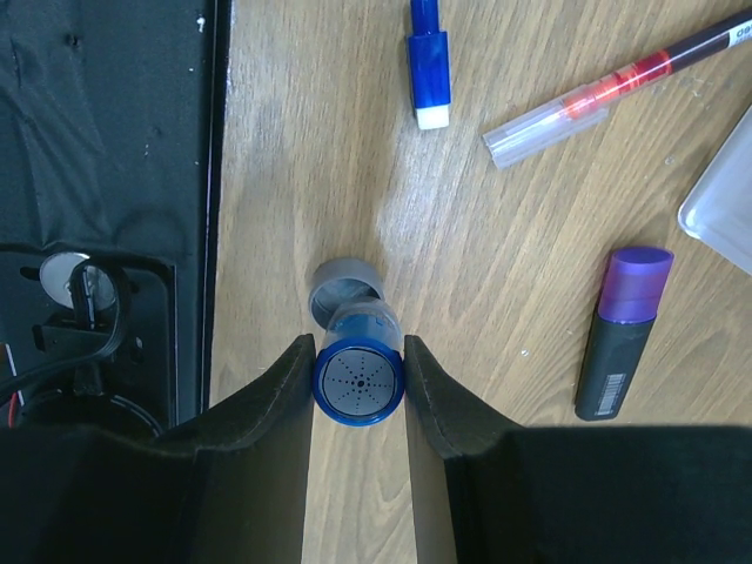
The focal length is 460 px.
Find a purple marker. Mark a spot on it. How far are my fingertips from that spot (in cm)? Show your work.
Where the fingertips would meet: pixel (360, 345), depth: about 14.9 cm
Purple marker: pixel (638, 269), depth: about 19.7 cm
Ahead = object depth - fingertip depth = 19.7 - 14.9 = 4.8 cm
Right of the fingertips: about 11.7 cm
Down from the fingertips: about -2.6 cm
Distance = sqrt(ahead^2 + right^2 + down^2) = sqrt(4.8^2 + 11.7^2 + (-2.6)^2) = 12.9 cm
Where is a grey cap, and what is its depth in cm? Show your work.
Position in the image: (341, 281)
Opposite edges: (309, 303), (374, 270)
Size in the image = sqrt((374 - 309)^2 + (303 - 270)^2) = 73 px
Actual size: about 3.1 cm
Distance from the camera = focal length * actual size / size in the image = 460 * 3.1 / 73 = 19.5 cm
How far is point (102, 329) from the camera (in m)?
0.210
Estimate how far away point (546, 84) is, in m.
0.168
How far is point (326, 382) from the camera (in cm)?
10.2
